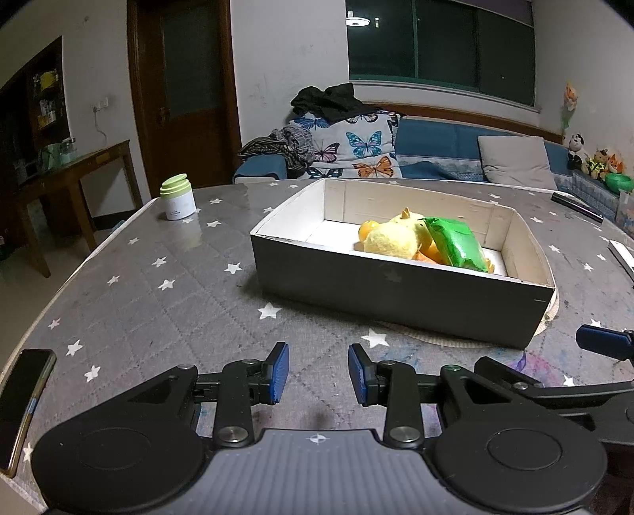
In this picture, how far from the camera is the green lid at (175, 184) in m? roughly 0.475m
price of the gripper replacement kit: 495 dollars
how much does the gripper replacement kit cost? 495 dollars
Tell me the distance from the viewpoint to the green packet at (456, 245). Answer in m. roughly 0.231m
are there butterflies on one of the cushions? yes, the white cushion has butterflies printed on it.
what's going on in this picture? a robot gripper is in front of a table with a star-patterned cover, with an open box holding a yellow plush toy and a green packet, and a blue sofa behind it.
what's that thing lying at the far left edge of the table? it's a smartphone.
